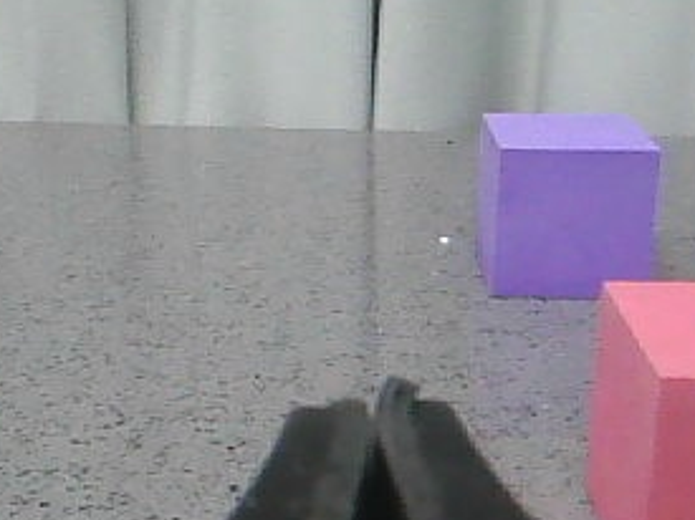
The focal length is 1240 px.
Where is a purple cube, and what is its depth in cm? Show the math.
Location: (564, 180)
Endpoints: (568, 114), (568, 296)
Apparent size = 296 - 114 = 182 px
Actual size ~ 7.2 cm
Distance from the camera = focal length * actual size / apparent size = 1240 * 7.2 / 182 = 49.1 cm
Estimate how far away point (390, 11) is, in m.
0.696
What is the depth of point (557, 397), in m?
0.397
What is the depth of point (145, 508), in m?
0.327
